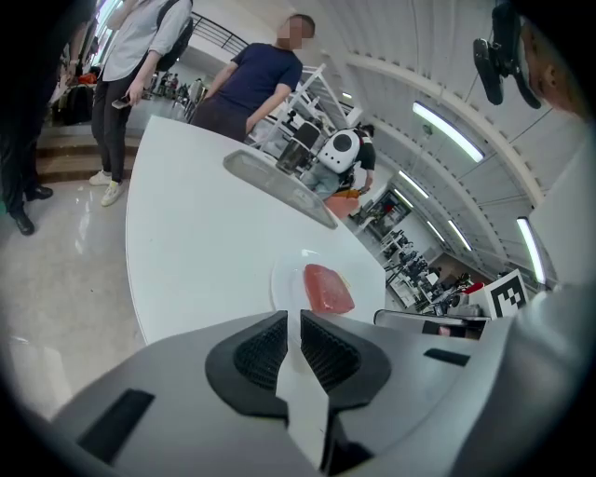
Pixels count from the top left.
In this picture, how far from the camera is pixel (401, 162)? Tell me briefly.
Its depth is about 325.8cm.
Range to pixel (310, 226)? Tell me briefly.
I'd say 31.0cm.
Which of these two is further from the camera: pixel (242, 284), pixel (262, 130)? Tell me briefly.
That's pixel (262, 130).
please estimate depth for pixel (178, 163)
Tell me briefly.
It's 17.4cm away.
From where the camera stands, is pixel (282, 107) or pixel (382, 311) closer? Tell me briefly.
It looks like pixel (382, 311) is nearer.
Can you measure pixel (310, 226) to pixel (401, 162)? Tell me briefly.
Somewhere around 478.9cm.
